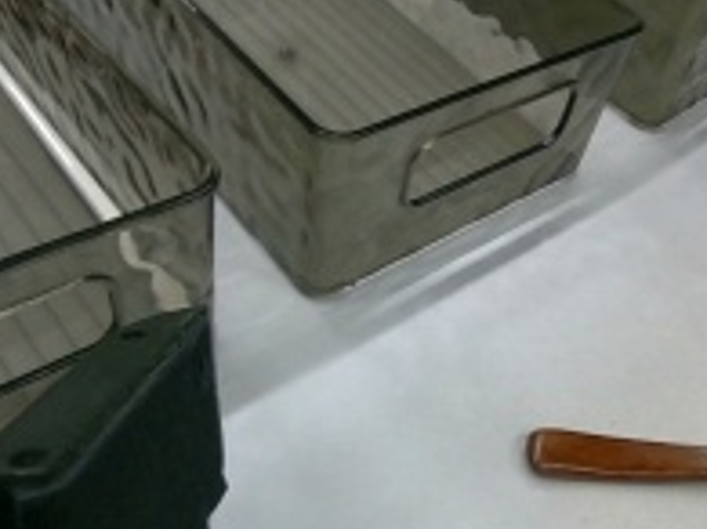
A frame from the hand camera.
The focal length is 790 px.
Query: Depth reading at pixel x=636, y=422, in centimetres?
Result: 26.6
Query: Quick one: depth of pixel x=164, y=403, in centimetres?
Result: 8.5
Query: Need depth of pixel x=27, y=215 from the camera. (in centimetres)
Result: 29.8
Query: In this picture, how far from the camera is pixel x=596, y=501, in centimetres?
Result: 24.5
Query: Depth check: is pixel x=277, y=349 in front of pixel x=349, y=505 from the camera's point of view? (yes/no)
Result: no
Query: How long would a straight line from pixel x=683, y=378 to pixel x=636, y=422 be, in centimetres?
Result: 3.1
